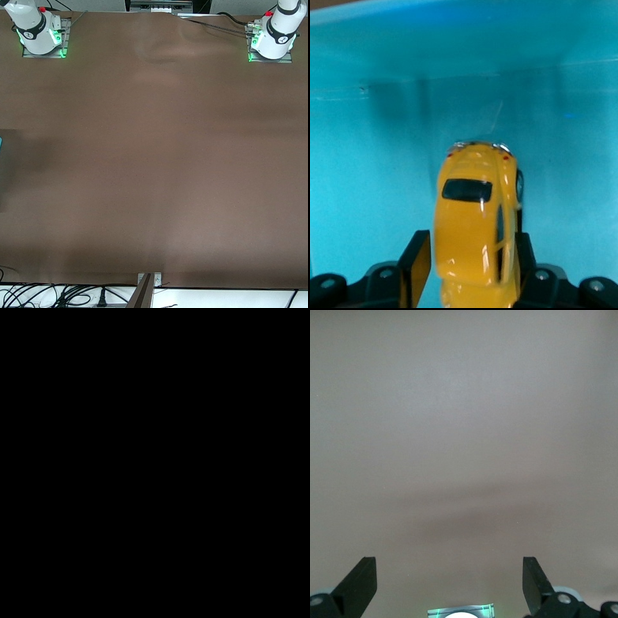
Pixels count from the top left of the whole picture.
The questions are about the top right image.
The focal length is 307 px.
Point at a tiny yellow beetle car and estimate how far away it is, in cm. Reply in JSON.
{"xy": [475, 233], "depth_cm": 14.1}
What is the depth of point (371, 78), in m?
0.183
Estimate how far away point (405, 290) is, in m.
0.119
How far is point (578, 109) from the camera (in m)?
0.169
